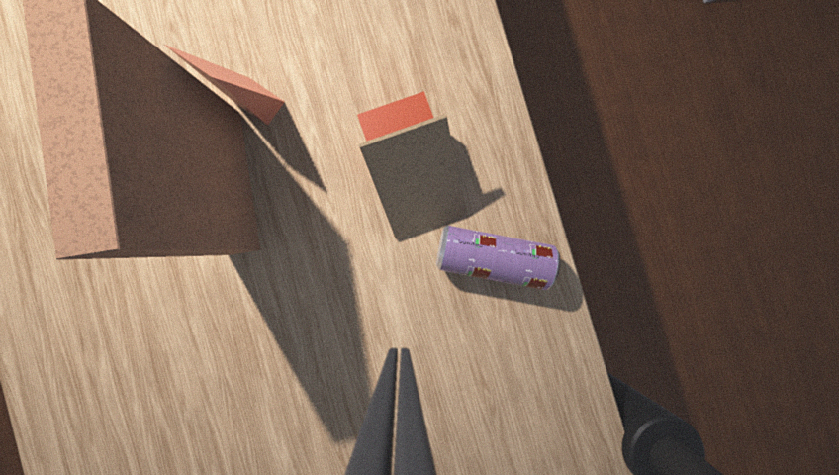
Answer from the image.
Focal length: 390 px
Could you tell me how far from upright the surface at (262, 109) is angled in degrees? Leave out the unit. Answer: 0
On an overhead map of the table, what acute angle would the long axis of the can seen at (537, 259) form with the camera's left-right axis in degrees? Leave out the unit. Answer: 11
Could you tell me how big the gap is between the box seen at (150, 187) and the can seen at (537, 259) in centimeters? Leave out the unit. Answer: 21
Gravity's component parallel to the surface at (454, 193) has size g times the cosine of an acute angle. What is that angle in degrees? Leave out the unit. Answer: 45
